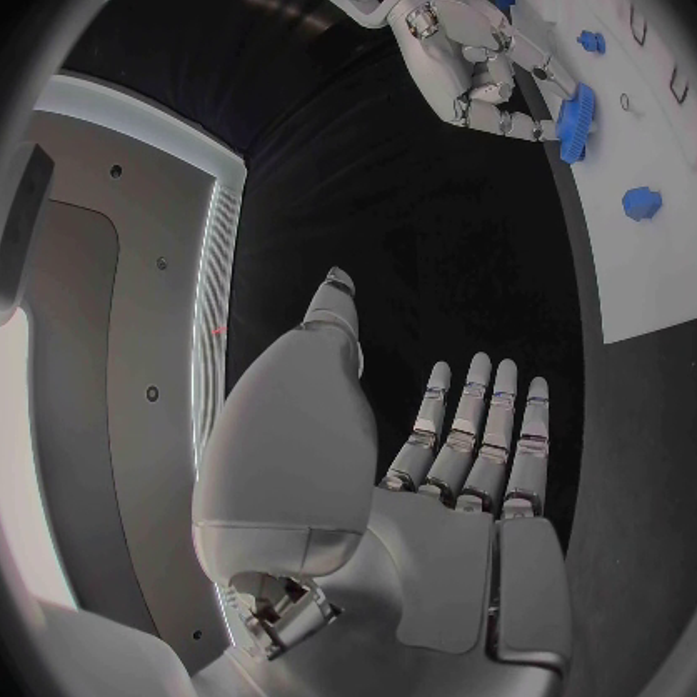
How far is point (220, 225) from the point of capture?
139.2 centimetres

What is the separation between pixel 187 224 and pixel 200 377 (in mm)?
812

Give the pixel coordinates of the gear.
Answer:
[572, 120]

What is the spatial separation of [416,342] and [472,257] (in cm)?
24.4

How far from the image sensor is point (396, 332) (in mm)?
652

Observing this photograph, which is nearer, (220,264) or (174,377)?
(174,377)

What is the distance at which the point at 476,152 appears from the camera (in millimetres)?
525

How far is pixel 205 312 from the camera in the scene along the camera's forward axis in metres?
1.31

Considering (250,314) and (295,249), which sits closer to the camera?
(295,249)

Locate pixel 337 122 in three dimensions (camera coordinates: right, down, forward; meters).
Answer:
(-0.076, -0.909, 0.933)

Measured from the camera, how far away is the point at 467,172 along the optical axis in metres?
0.54

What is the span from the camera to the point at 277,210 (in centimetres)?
114.5

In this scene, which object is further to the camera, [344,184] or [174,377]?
[174,377]

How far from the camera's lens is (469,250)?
0.53 metres

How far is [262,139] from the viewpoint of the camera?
145.9 cm

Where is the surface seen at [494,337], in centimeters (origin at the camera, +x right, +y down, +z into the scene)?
(35.4, -2.4, 47.8)

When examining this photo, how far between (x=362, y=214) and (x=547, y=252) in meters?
0.61

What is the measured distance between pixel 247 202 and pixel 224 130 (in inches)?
22.13
